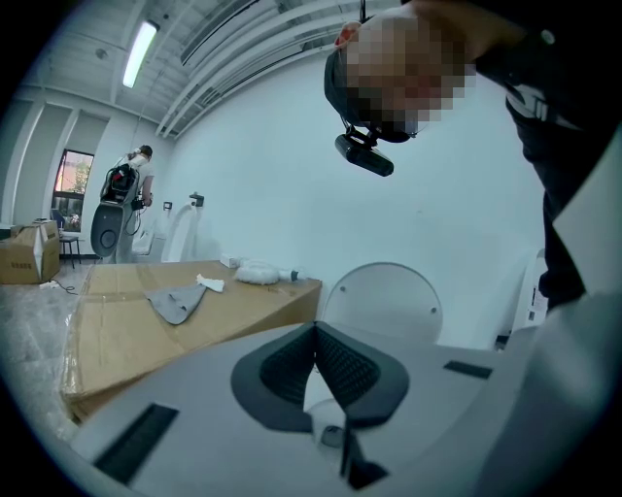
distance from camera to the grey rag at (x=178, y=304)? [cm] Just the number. 27.6
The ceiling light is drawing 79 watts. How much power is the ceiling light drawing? The ceiling light is drawing 79 watts.
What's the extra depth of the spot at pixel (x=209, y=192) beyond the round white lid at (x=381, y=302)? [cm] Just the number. 76.5
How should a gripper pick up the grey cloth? Pinch a raised fold and lift gently.
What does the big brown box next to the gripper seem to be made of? It seems to be made of cardboard.
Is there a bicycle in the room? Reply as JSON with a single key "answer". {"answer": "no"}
